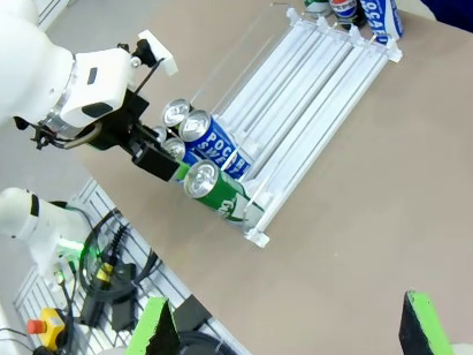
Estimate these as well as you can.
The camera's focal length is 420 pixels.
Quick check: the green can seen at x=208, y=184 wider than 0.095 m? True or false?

false

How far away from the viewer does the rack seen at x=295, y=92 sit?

70 cm

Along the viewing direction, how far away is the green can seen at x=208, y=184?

51 cm

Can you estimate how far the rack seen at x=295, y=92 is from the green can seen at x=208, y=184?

26 cm

